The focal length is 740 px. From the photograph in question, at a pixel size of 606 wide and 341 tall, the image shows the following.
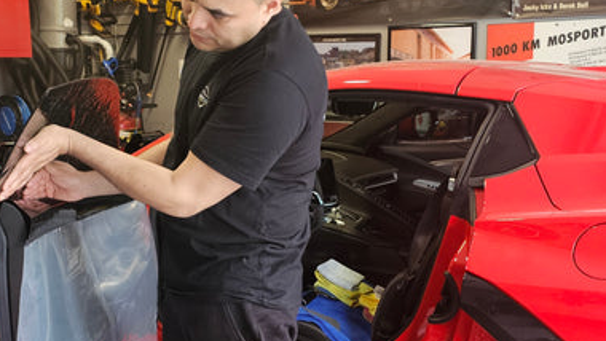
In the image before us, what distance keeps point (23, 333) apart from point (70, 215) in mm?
335

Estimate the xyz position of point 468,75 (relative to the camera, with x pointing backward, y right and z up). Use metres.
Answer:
(-1.98, 0.43, 0.25)

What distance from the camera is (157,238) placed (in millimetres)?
1636

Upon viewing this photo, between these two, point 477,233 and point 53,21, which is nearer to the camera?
point 477,233

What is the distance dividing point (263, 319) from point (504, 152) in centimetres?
72

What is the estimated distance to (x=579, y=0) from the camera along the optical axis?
4581 mm

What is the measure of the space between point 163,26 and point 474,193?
5.09 m

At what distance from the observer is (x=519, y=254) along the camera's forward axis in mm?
1619

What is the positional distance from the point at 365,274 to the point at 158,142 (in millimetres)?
1246

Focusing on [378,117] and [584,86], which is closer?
[584,86]

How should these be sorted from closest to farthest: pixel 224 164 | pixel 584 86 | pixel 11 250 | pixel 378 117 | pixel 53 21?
pixel 224 164, pixel 11 250, pixel 584 86, pixel 378 117, pixel 53 21

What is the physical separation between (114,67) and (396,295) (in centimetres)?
419

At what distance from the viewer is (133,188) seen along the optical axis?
133cm

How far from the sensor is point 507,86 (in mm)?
1856

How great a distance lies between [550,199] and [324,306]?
1.04 m

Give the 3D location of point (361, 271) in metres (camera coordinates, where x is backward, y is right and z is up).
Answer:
(-3.04, 0.24, -0.42)

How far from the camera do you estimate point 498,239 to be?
5.39ft

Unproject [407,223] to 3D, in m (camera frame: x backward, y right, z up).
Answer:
(-3.08, 0.43, -0.22)

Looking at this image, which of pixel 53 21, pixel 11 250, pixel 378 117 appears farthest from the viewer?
pixel 53 21

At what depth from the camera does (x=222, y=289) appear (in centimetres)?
145

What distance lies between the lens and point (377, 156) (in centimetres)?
322

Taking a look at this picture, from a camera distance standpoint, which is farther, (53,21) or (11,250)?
(53,21)

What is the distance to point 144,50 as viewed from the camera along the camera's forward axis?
6.36 metres
